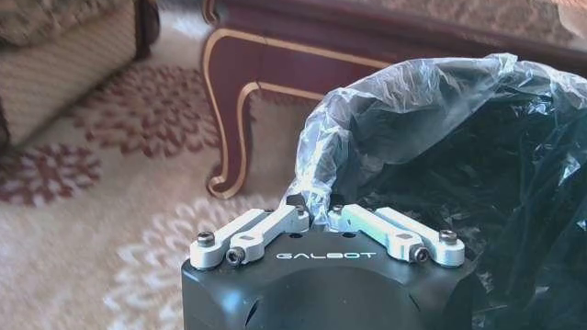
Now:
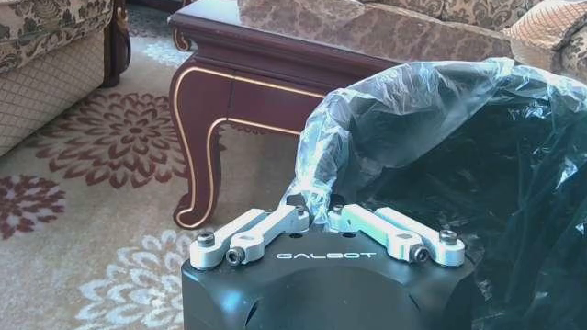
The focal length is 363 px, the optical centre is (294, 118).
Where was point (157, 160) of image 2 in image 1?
[188, 131]
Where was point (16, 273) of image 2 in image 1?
[59, 235]
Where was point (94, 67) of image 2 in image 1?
[125, 39]
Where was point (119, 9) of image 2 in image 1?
out of view
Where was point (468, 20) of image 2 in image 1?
out of view
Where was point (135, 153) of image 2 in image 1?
[167, 124]
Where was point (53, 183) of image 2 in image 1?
[90, 152]
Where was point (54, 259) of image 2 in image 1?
[93, 224]
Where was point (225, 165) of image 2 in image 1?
[256, 137]
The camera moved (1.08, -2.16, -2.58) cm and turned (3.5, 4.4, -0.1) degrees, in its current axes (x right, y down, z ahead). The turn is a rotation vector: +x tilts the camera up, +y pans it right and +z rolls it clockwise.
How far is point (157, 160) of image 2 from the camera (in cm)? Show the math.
In image 1: (188, 131)
Lens distortion: small
With the camera's turn undone = (188, 131) rotated by (-3.5, -4.4, 0.1) degrees = (156, 154)
Disparity in y = 154 - 160 = -6 px, too small to triangulate
Depth by eye ≈ 107.5 cm
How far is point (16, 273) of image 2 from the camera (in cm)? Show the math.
In image 1: (59, 235)
Lens distortion: small
With the camera's turn undone = (59, 235) rotated by (-3.5, -4.4, 0.1) degrees = (11, 267)
Disparity in y = 267 - 273 = -6 px, too small to triangulate
Depth by eye ≈ 67.5 cm
